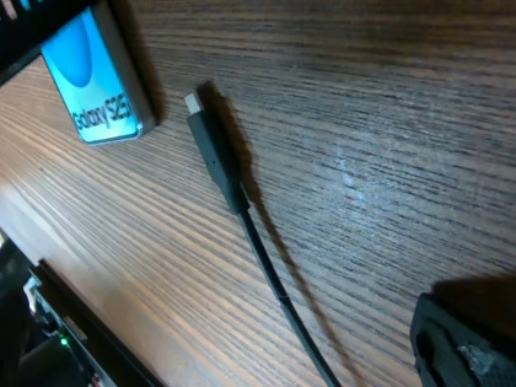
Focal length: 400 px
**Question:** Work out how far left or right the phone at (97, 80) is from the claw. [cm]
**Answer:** left 4.7 cm

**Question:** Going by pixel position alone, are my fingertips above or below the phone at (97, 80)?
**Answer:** below

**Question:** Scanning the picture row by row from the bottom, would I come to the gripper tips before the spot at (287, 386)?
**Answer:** no

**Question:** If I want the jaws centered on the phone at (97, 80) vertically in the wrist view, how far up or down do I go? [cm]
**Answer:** up 3.8 cm

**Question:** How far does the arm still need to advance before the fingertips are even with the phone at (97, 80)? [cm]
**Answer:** 7.7 cm

